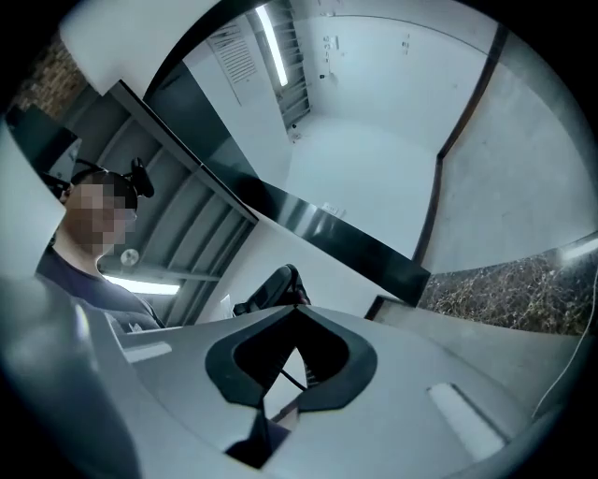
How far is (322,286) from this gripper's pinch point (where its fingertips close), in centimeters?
233.5

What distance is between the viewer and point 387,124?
218.3 centimetres

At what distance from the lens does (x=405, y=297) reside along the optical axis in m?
1.24

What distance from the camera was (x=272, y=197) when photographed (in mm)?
1911

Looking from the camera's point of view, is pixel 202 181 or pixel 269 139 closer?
pixel 202 181

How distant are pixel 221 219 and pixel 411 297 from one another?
9.380ft

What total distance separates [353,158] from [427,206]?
1.50 meters

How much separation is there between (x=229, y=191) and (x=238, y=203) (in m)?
0.30

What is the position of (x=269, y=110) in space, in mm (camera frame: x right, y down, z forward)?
(-394, -1779, 1575)

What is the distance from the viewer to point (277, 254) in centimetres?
259.4

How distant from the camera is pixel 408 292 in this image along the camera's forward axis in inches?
48.82

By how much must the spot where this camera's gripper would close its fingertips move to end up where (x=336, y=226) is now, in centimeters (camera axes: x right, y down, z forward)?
(46.6, -17.1, 150.1)

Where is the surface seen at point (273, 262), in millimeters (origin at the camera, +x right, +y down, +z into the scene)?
(-449, 471, 2558)

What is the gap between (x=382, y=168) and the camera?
208.6cm

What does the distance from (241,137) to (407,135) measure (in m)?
3.14

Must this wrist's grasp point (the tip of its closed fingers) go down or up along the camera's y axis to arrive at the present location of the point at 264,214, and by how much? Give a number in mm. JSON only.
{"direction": "up", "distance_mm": 353}

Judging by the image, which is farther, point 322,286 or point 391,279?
point 322,286

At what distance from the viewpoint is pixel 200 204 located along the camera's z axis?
175.9 centimetres

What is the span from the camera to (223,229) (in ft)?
7.80

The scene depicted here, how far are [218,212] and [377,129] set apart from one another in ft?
11.90

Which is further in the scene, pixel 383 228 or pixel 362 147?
pixel 362 147

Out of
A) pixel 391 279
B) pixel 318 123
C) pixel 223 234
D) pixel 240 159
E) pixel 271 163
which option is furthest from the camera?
pixel 318 123

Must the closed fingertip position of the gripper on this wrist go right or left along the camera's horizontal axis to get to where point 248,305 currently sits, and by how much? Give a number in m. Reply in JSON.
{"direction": "left", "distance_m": 0.077}

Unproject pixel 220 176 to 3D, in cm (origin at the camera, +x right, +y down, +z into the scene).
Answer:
(-91.0, -71.2, 146.0)

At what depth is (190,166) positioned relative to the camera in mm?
1276

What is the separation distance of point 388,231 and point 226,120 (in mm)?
2463

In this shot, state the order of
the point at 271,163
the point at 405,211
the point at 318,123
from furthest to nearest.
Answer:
the point at 318,123 > the point at 271,163 > the point at 405,211
